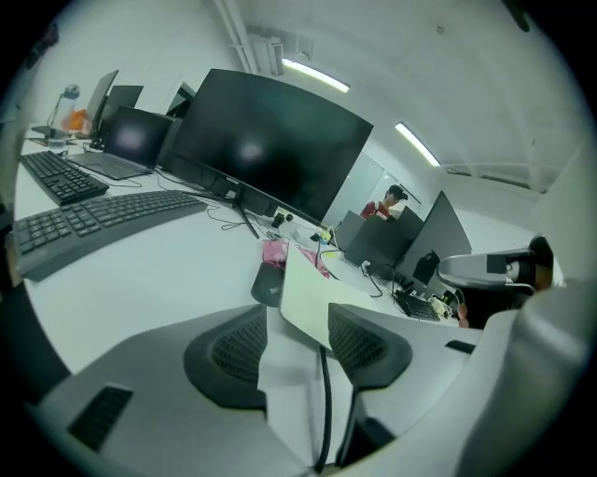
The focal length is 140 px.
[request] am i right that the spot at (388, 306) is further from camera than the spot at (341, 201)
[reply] No
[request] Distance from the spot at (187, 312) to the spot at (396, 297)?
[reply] 67.5 cm
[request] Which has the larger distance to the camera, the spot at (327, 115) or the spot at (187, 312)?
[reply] The spot at (327, 115)
